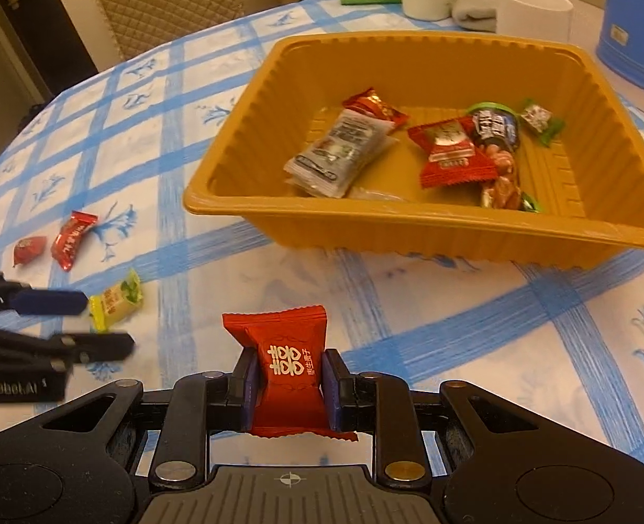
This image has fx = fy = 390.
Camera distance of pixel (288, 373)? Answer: Roughly 124 millimetres.
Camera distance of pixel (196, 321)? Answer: Roughly 233 millimetres.
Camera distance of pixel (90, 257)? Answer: Roughly 284 millimetres.
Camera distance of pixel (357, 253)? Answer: Roughly 244 millimetres.
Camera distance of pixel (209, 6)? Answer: Roughly 986 millimetres.
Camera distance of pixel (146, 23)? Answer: Roughly 963 millimetres.
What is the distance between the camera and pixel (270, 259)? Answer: I'd estimate 252 millimetres.
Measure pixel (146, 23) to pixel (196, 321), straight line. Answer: About 1160 millimetres.
